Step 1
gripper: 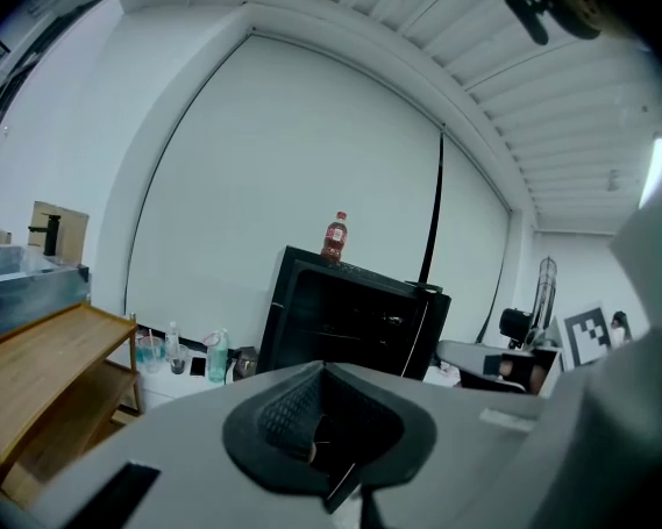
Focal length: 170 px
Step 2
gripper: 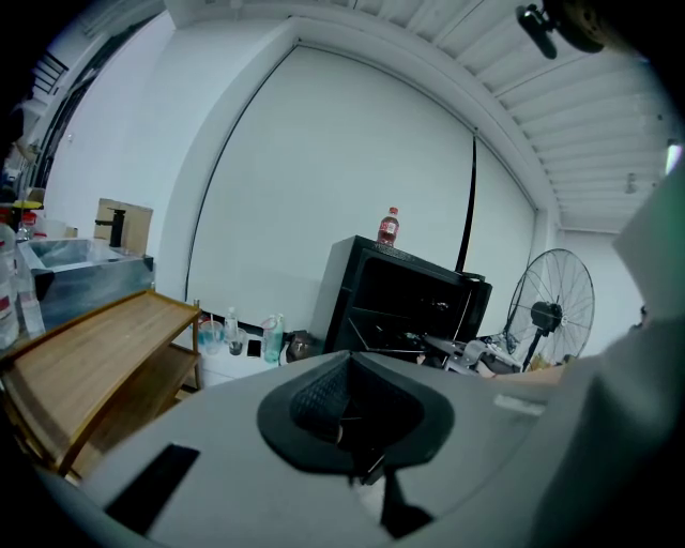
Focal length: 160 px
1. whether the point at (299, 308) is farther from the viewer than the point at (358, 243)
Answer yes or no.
Yes.
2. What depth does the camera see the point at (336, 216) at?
0.840 m.
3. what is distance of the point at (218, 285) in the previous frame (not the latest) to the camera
0.729 m.
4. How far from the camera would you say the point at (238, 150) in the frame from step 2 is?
0.673 m.
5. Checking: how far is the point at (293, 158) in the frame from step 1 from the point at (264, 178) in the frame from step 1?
0.189 m.
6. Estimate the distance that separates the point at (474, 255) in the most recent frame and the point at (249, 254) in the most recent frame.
1.596 m.
